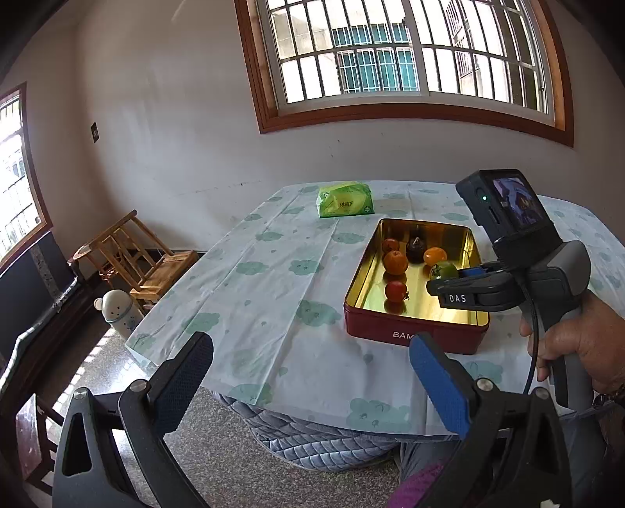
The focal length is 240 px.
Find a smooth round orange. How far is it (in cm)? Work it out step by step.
Pixel: (395, 262)
Opposite edges: (390, 251), (401, 273)
Apparent span = √((401 - 390)² + (273 - 251)²) = 25 px
Real span ≈ 3.8 cm
Distance from the camera = focal length × real span / apparent span = 240 × 3.8 / 25 = 36.5 cm
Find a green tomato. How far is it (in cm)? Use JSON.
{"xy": [443, 269], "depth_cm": 25.4}
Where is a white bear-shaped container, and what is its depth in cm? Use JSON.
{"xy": [120, 311], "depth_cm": 104.3}
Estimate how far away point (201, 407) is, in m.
0.818
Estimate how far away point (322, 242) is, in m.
0.492
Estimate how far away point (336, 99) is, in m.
0.919
